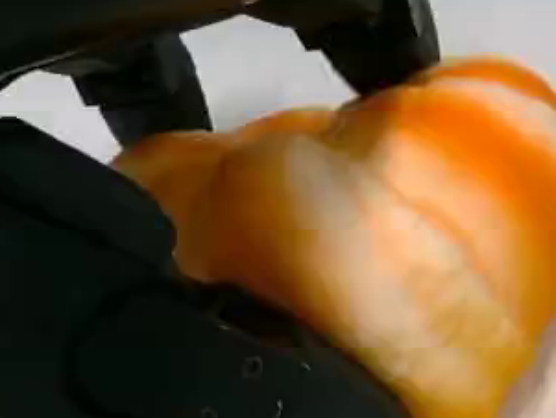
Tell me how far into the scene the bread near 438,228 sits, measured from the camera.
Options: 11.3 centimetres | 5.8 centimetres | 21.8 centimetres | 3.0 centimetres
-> 11.3 centimetres
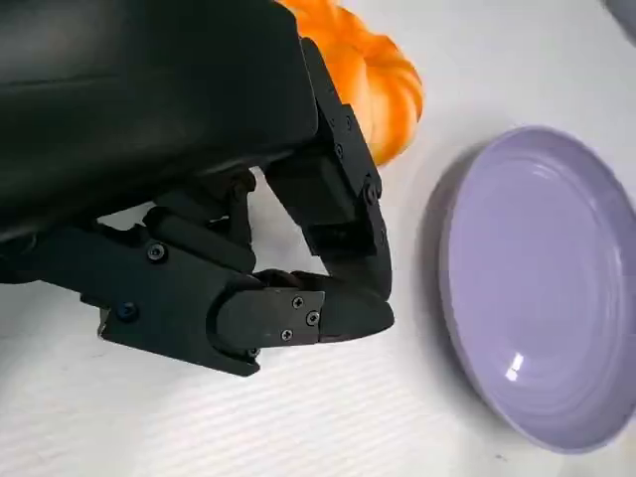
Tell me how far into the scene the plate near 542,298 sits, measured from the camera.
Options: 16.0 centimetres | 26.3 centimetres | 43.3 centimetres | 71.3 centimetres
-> 26.3 centimetres
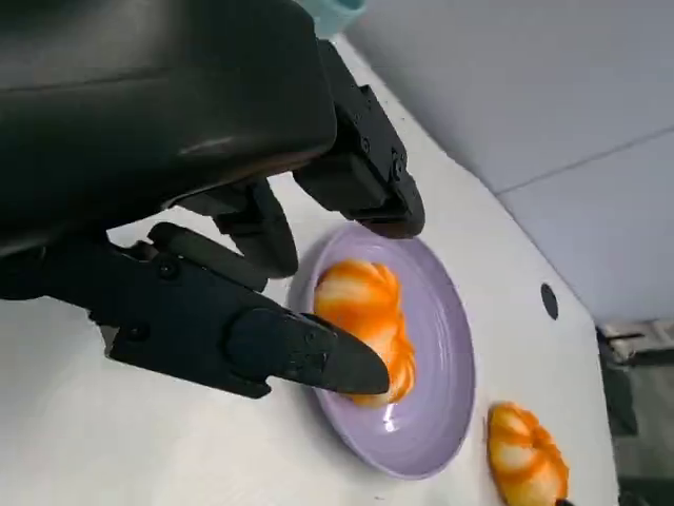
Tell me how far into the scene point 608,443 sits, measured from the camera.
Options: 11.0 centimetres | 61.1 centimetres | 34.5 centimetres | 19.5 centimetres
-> 61.1 centimetres
